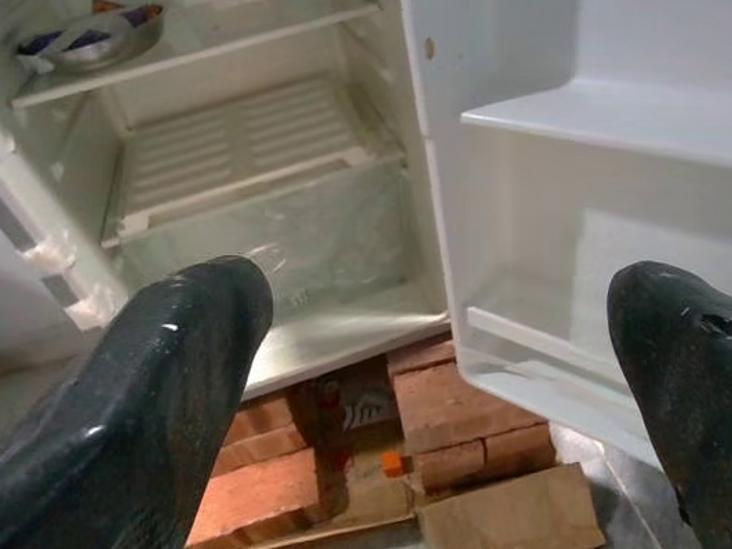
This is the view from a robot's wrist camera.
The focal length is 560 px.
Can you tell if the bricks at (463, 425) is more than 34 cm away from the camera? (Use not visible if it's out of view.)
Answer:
Yep
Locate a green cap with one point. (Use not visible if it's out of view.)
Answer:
not visible
